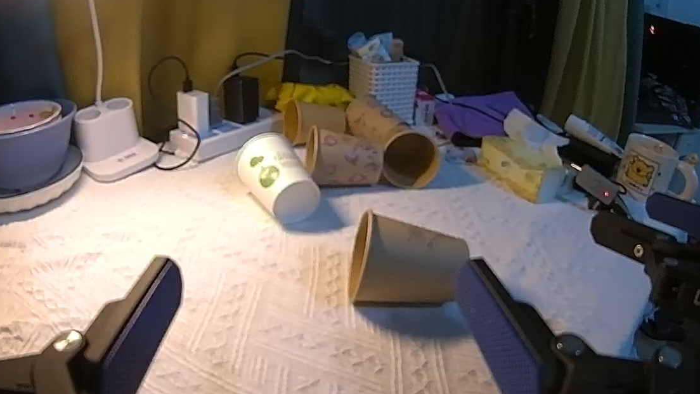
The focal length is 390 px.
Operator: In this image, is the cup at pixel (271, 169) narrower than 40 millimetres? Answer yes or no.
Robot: no
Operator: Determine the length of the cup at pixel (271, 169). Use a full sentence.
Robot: The overall length of the cup at pixel (271, 169) works out to 101 millimetres.
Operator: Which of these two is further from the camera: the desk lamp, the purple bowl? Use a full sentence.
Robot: Of the desk lamp and the purple bowl, the one farther from the camera is the desk lamp.
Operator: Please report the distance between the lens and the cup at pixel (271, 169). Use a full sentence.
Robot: Measured from the camera, the cup at pixel (271, 169) is 381 millimetres away.
